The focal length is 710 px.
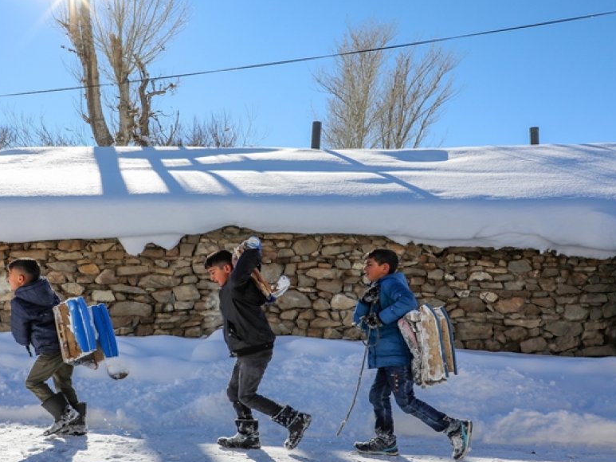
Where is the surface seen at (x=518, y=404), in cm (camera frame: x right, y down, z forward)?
(177, 146, 609)

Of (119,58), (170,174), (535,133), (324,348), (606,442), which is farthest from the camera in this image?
(119,58)

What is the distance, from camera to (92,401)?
594 centimetres

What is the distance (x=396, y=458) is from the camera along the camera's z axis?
4529 mm

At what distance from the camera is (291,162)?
10531mm

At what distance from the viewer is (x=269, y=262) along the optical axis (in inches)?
316

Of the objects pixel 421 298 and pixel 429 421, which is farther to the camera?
pixel 421 298

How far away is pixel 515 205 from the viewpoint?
27.3 feet

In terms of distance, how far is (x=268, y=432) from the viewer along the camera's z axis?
545cm

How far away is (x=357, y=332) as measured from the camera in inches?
312

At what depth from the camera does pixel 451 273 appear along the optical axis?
322 inches

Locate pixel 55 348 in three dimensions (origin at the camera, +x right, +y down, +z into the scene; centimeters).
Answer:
(-171, 80, 473)

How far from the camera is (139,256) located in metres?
8.02

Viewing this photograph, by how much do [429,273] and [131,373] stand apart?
11.6ft

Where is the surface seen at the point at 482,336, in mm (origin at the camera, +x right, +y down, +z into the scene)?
(1953, 1186, 8096)

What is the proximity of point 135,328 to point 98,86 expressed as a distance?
9647 millimetres

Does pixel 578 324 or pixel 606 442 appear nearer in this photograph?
pixel 606 442

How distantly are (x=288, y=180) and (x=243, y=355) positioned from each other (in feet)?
16.0

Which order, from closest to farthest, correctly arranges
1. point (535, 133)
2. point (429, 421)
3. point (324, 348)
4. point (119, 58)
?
point (429, 421) → point (324, 348) → point (535, 133) → point (119, 58)

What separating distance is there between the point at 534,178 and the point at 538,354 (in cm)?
248

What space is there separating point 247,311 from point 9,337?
13.5ft

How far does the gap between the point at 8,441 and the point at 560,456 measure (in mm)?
3774

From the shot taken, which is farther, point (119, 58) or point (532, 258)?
point (119, 58)
